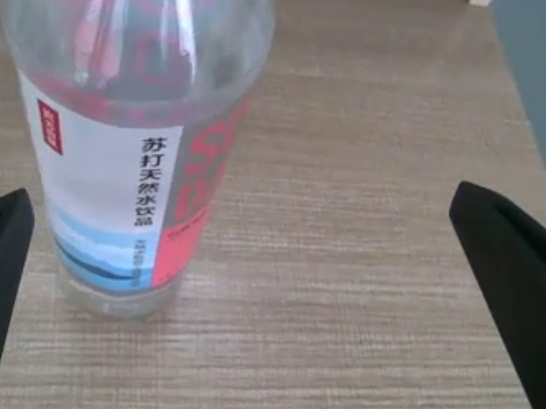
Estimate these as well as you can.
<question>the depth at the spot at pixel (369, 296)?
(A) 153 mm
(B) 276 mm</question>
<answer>(B)</answer>
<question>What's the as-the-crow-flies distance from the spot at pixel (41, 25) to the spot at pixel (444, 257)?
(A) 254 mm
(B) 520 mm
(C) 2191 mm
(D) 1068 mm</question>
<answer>(A)</answer>
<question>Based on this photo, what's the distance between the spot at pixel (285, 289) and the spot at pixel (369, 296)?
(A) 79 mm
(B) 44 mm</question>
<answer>(B)</answer>
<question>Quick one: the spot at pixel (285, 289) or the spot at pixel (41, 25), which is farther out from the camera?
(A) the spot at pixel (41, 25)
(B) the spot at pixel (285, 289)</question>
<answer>(B)</answer>
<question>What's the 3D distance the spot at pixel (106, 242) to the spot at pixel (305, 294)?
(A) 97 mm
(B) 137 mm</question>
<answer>(B)</answer>
